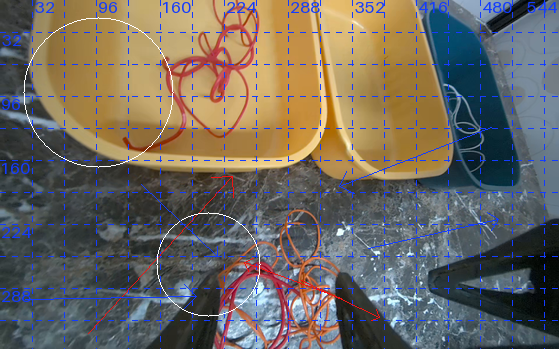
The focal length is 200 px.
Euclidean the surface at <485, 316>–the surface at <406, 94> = 0.323 meters
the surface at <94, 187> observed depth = 0.139 meters
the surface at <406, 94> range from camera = 0.255 meters
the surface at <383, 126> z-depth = 0.271 meters
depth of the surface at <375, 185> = 0.249 meters
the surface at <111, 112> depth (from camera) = 0.144 meters
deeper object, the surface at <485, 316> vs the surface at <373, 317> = The surface at <485, 316>
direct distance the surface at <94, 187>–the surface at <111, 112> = 0.052 meters
